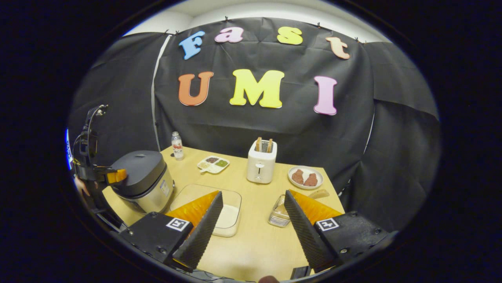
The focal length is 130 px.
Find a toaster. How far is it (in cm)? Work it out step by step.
Location: (260, 158)
Opposite edges: (248, 159), (275, 162)
Size in pixels = √((275 − 248)² + (162 − 159)²) = 27 px
Real size ≈ 11.9 cm
Depth = focal length × real size / size in pixels = 130 × 11.9 / 27 = 57.3 cm
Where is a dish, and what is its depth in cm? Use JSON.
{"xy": [307, 171], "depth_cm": 68.3}
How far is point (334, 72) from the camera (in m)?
0.636
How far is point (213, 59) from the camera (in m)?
0.712
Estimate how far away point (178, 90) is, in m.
0.818
